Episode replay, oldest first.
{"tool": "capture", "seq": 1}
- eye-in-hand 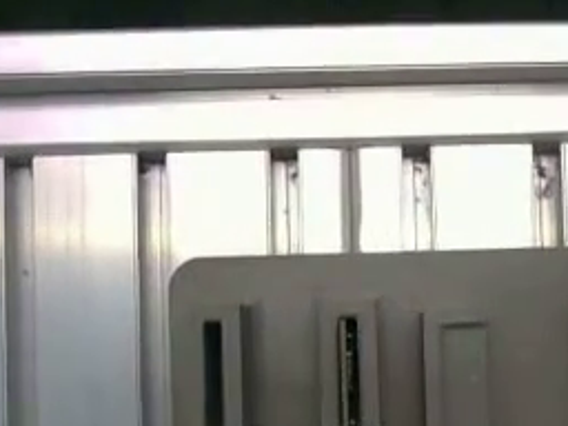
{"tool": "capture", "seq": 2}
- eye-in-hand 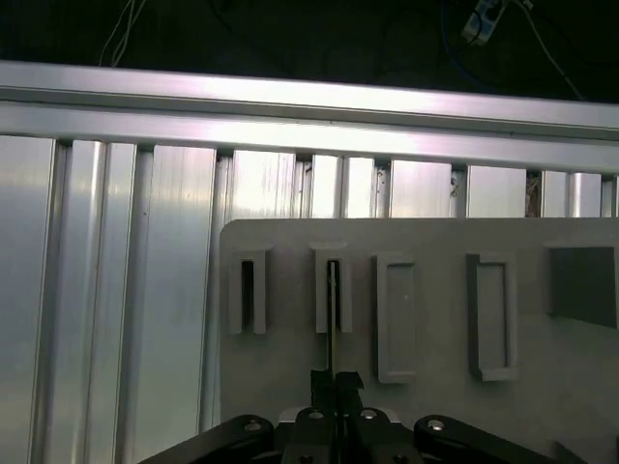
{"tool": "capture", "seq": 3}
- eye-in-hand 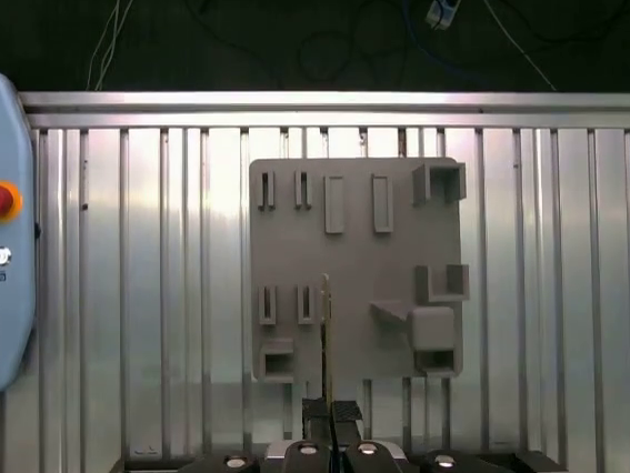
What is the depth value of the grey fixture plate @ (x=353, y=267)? 43.3 cm
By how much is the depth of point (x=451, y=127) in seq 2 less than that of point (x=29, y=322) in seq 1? 7.4 cm
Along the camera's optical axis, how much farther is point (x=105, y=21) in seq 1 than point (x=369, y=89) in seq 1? 88.8 cm
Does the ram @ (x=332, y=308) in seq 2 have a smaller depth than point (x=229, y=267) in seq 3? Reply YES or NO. YES
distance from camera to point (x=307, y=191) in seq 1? 26.9 cm
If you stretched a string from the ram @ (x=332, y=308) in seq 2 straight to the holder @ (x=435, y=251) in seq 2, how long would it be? 5.8 cm
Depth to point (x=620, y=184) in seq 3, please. 46.5 cm
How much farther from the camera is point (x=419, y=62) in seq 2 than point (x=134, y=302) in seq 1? 77.6 cm
